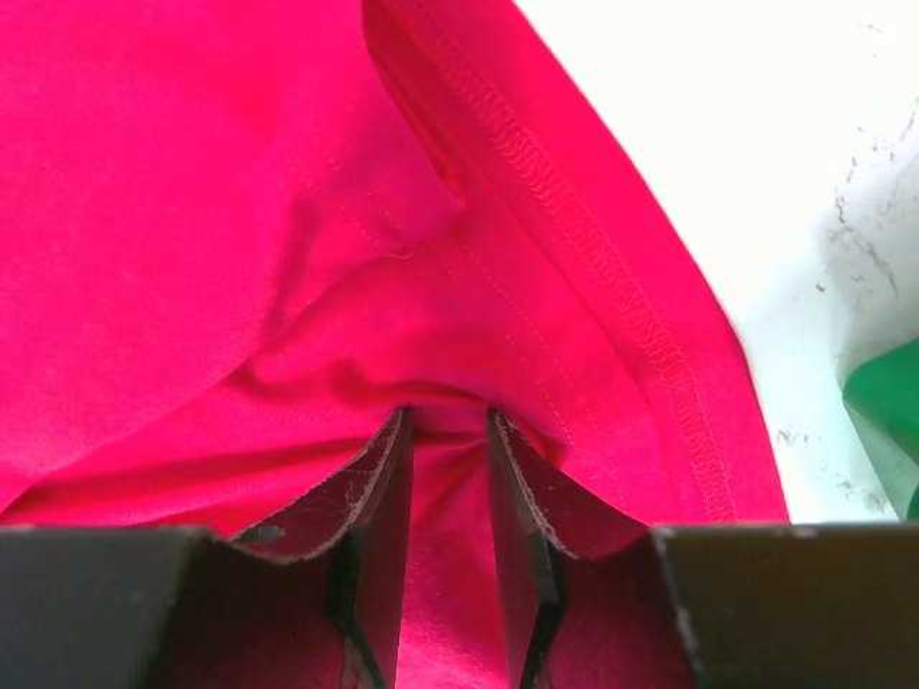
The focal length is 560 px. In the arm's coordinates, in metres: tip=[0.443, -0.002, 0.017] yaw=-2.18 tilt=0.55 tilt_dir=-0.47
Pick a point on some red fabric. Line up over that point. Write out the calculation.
Red fabric: at (279, 236)
Going straight down, the gripper lands at: (449, 423)
Error right in the image: about -0.038 m
Error up in the image: about 0.051 m
Image right, in the arm's axes = (cos(yaw), sin(yaw)) = (cos(-2.18), sin(-2.18)) = (-0.572, -0.820)
Image up, in the arm's axes = (-sin(yaw), cos(yaw)) = (0.820, -0.572)
Move = error right * image right + error up * image up = -0.038 * (-0.572, -0.820) + 0.051 * (0.820, -0.572) = (0.064, 0.002) m
Goal = tip + move = (0.443, -0.002) + (0.064, 0.002) = (0.507, 0.000) m
Length of the move = sqrt(0.064^2 + 0.002^2) = 0.064 m
Lined up before the move (within 0.02 m)? 0.064 >= 0.02, so no
